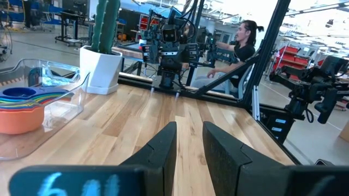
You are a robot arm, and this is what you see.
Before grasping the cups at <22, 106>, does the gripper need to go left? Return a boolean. True
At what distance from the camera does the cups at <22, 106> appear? 31.7 cm
